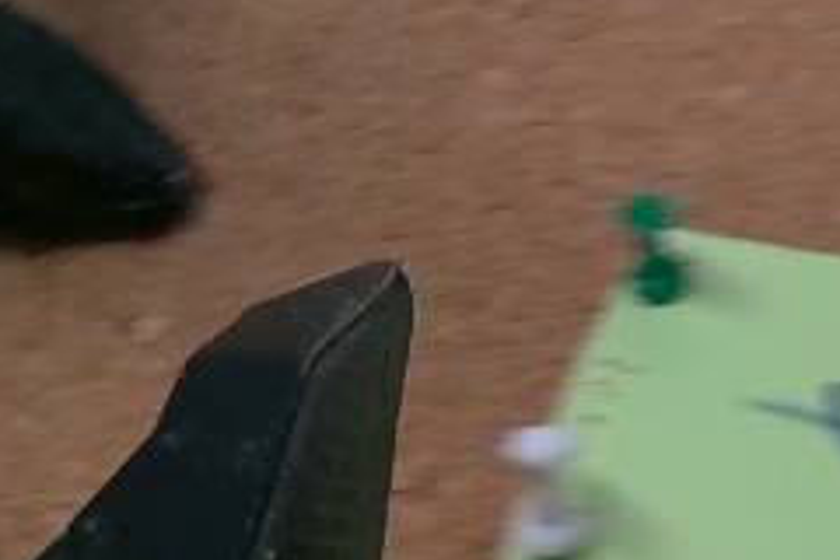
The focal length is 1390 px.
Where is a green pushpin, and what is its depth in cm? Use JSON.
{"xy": [659, 278], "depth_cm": 16.9}
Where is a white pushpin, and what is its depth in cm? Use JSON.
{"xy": [551, 530], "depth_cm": 14.7}
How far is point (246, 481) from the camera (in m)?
0.070
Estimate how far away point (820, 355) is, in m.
0.159
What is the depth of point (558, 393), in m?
0.161
